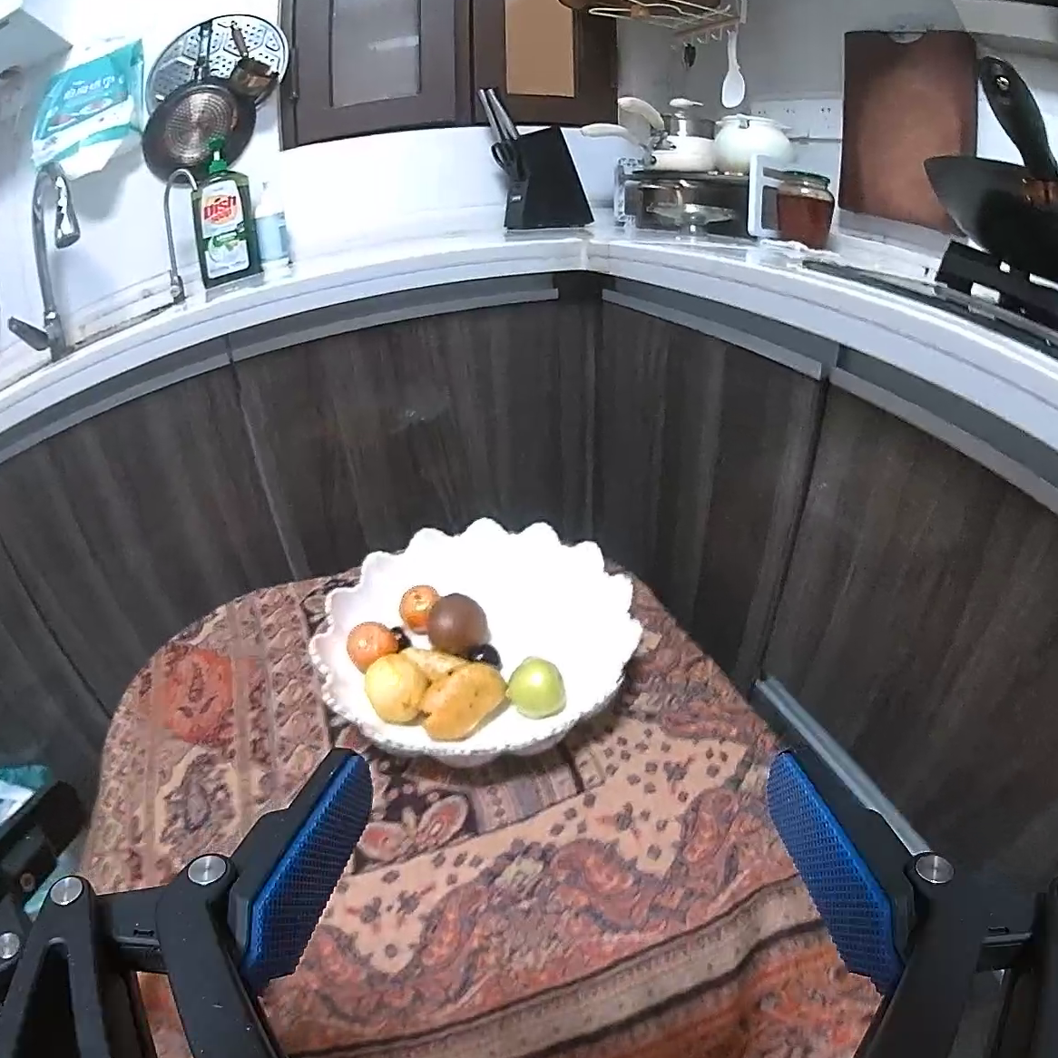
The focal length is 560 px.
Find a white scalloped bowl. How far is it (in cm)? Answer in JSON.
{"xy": [561, 590], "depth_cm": 54.5}
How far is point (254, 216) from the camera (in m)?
0.72
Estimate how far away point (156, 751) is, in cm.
41.4
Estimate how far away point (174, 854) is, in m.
0.34
